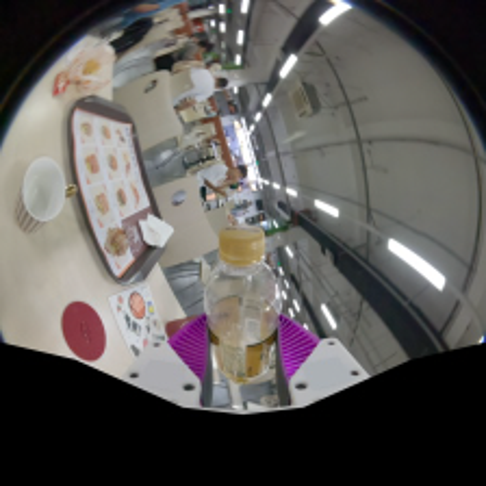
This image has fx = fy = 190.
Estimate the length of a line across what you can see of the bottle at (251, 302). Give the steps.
Physical span ~ 4.1 cm
Endpoints: (207, 311), (277, 297)
Apparent span = sqrt((277 - 207)**2 + (311 - 297)**2) = 71 px
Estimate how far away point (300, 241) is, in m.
7.388
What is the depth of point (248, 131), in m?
6.774
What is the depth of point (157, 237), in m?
0.452
